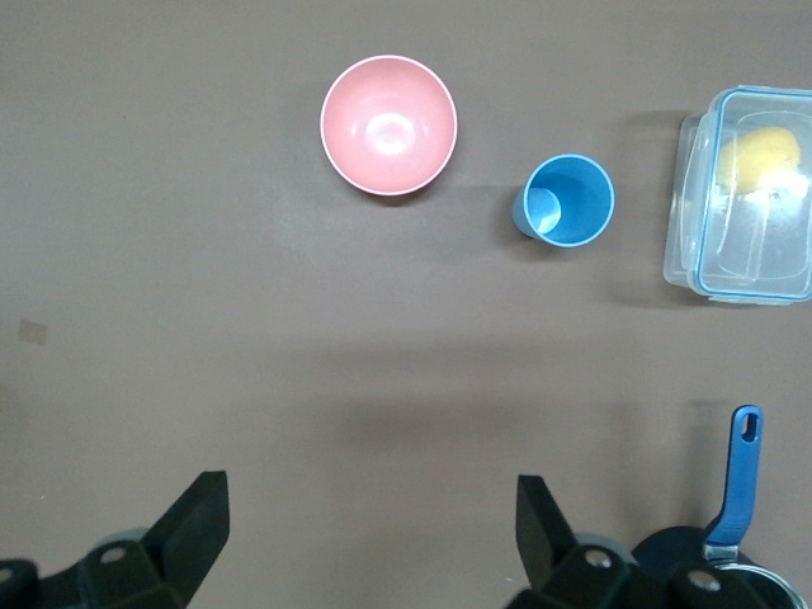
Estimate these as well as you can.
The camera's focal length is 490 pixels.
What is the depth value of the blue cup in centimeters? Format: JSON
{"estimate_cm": 52.8}
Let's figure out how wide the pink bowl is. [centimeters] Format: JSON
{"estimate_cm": 13.5}
